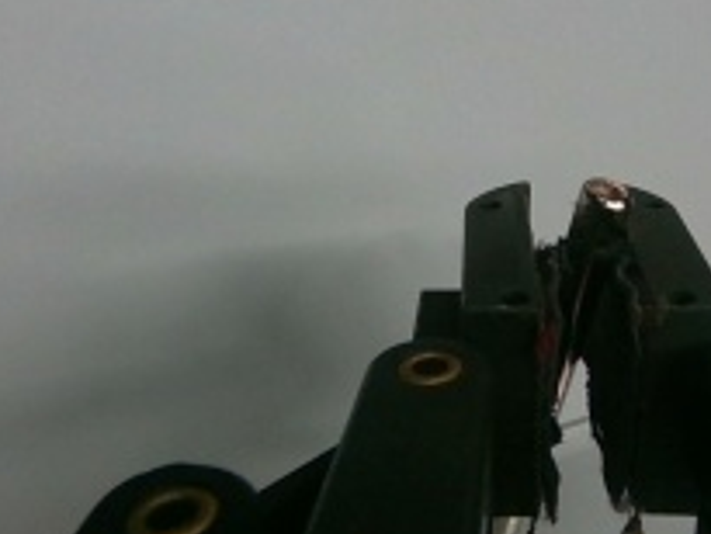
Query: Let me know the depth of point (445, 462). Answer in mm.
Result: 61 millimetres
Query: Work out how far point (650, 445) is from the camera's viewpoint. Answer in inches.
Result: 3.1 inches
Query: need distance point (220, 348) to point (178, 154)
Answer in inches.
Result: 1.6 inches
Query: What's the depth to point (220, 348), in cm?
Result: 13.1 centimetres
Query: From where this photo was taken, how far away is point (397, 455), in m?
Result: 0.063 metres
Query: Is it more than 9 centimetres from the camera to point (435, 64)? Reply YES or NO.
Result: YES
